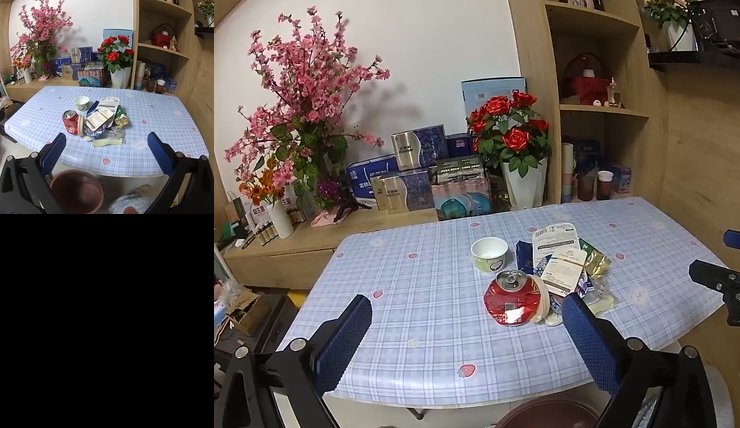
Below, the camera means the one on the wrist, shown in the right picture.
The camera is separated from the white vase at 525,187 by 0.813 meters.
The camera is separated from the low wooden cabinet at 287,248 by 0.829 meters.
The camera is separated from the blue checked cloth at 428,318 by 0.433 meters.
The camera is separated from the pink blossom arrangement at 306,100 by 0.702 meters.
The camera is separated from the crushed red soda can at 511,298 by 0.363 meters.
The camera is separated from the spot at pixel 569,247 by 0.484 meters.
